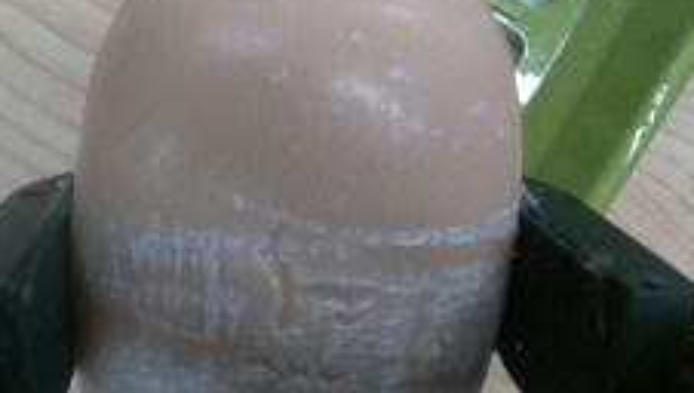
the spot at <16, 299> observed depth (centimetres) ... 6.2
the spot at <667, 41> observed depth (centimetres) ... 16.4
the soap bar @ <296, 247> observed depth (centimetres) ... 6.7
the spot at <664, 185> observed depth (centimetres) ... 20.1
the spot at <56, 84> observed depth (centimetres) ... 16.2
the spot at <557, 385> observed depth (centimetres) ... 8.3
